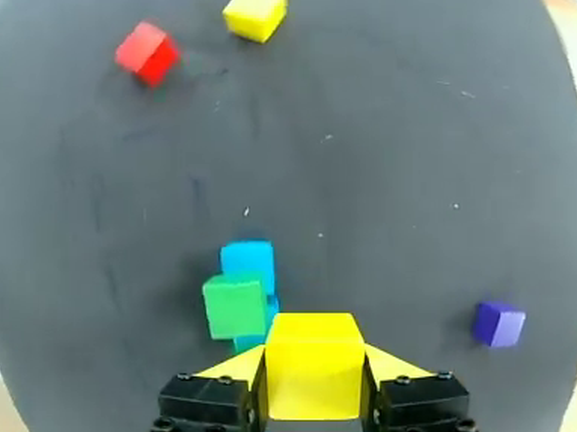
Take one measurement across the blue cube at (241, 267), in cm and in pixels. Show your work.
Physical span ≈ 3.1 cm
Edges: (222, 267), (273, 267)
Span in the image = 273 - 222 = 51 px
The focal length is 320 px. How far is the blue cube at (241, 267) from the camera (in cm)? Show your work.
Distance = focal length · physical span / span in the image = 320 · 3.1 / 51 = 19.5 cm
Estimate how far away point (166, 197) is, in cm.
20.7
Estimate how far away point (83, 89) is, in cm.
19.3
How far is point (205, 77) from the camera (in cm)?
20.3
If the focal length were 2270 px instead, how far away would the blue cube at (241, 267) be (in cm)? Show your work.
Distance = focal length · physical span / span in the image = 2270 · 3.1 / 51 = 138.0 cm
